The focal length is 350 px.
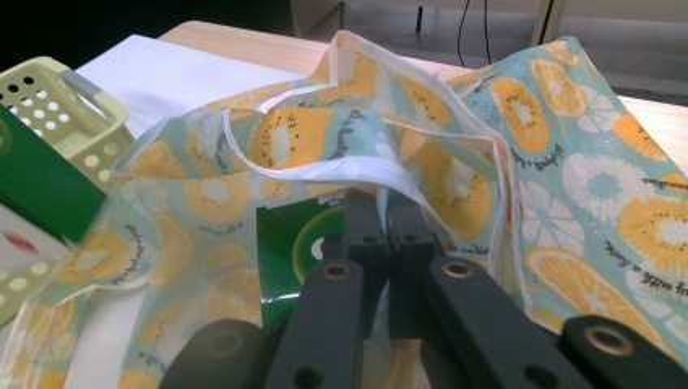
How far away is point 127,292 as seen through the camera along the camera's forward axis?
9.78 inches

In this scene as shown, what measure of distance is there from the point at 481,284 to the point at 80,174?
0.876 feet

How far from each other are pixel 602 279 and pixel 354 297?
0.210 meters

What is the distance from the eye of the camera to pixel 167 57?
19.47 inches

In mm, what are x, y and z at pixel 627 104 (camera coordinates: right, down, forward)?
(260, -82, 321)

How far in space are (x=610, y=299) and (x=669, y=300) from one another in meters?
0.027

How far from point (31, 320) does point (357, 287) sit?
0.899ft

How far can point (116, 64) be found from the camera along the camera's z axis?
0.512m

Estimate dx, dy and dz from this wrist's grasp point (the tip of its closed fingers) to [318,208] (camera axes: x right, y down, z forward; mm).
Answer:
(-20, 0, 56)

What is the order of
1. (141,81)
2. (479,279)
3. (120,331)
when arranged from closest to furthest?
1. (479,279)
2. (120,331)
3. (141,81)

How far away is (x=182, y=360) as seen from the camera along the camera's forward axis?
52 millimetres

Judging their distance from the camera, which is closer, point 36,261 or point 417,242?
point 417,242

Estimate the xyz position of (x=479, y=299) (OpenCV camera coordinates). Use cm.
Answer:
(2.4, 1.8, 6.2)

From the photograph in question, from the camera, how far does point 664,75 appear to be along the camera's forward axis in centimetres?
125.9

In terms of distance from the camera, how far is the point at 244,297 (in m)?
0.229

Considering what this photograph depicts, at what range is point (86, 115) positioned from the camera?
372 millimetres

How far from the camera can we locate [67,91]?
1.160 ft

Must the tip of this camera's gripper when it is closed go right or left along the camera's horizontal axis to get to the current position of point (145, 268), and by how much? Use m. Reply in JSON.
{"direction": "left", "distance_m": 0.148}

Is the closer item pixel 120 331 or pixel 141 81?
pixel 120 331

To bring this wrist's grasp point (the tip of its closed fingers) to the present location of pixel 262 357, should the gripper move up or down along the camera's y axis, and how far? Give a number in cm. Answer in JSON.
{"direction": "down", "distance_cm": 1.9}

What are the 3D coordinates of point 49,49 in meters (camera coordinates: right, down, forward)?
(-0.682, -0.336, 0.813)

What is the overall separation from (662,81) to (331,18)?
4.969ft

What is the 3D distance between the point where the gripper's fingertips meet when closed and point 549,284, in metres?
0.155

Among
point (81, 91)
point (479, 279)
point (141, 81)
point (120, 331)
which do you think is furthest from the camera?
point (141, 81)

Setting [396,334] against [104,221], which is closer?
[396,334]

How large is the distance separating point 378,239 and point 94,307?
25.3 centimetres

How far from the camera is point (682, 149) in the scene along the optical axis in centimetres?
27.8
